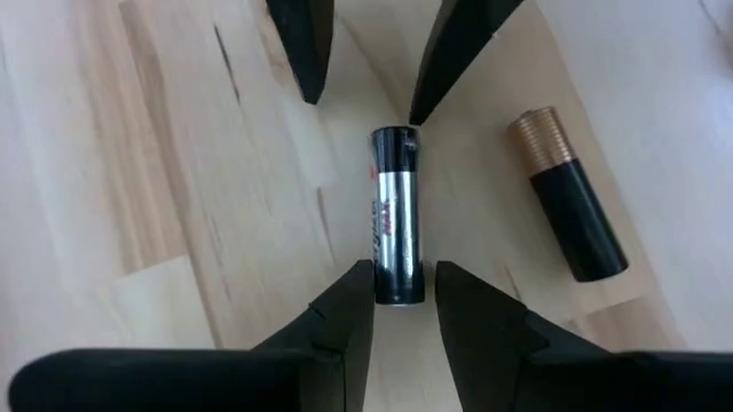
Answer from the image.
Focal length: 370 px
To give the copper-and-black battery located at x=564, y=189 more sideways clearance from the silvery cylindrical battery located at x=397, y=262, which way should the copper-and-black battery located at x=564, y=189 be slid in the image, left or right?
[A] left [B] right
[B] right
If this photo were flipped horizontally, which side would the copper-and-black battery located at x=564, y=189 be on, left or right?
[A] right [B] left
[B] left
